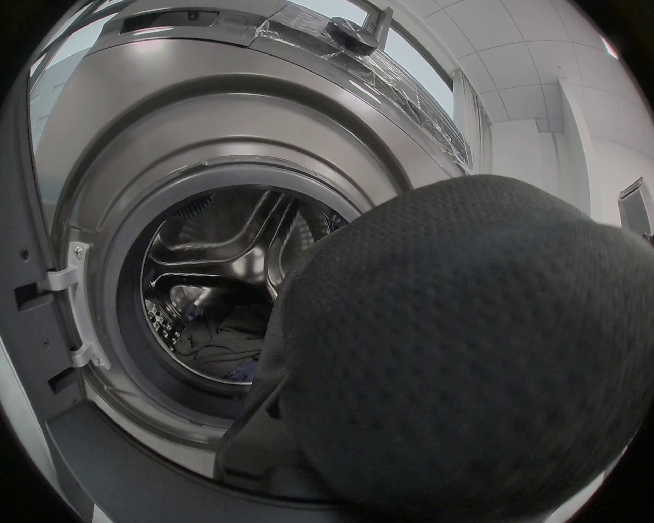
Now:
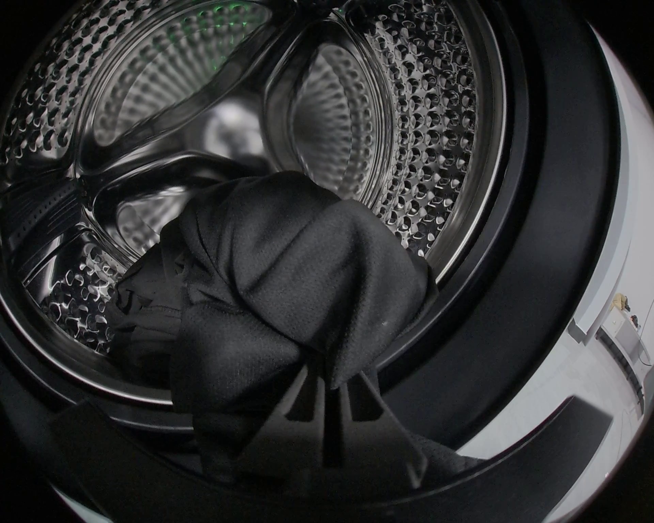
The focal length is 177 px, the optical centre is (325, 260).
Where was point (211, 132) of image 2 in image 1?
[239, 266]
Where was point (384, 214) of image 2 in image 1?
hidden
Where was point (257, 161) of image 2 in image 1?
[261, 283]
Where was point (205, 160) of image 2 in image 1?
[235, 279]
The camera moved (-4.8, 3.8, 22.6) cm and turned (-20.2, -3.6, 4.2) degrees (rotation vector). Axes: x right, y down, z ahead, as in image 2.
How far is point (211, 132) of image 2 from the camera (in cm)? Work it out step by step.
Same point in image 1: (239, 266)
Lens distortion: too large to triangulate
Estimated depth ≈ 15.4 cm
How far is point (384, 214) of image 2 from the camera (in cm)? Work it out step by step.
Same point in image 1: hidden, so can't triangulate
Estimated depth ≈ 29.2 cm
